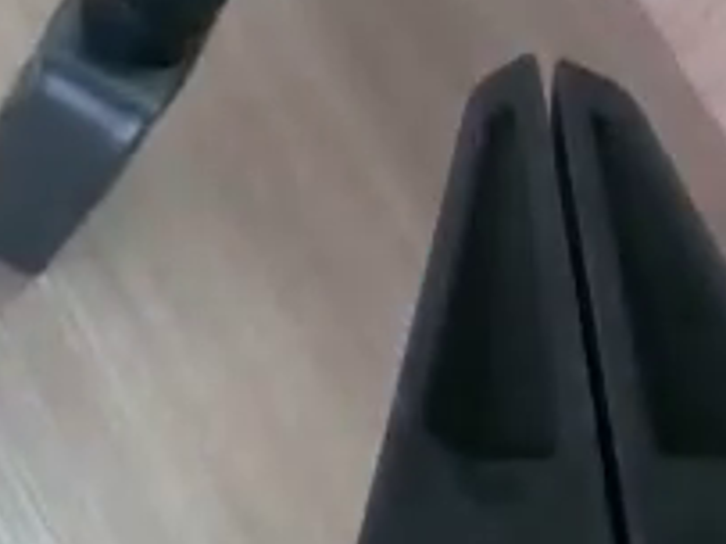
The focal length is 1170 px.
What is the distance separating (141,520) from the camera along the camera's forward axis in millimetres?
361

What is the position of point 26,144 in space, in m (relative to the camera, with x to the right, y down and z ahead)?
(-0.085, -0.033, 0.303)

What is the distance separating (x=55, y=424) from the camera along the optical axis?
358mm

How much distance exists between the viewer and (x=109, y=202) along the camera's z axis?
394mm

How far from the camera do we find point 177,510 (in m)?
0.368

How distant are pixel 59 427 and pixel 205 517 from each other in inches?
2.08

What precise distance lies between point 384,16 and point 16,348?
0.223 metres

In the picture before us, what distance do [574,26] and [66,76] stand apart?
13.75 inches

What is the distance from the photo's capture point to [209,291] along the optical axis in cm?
40.2

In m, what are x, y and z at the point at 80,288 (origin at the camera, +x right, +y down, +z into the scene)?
(-0.088, 0.004, 0.377)

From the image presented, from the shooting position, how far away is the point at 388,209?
0.457 meters

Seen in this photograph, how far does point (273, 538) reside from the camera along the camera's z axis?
1.250 feet

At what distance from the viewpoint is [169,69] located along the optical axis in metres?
0.286

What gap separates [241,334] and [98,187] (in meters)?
0.106

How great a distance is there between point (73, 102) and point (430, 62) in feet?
0.806

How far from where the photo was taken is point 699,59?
580mm

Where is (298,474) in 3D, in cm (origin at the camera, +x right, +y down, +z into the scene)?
(-2.0, 6.5, 39.4)
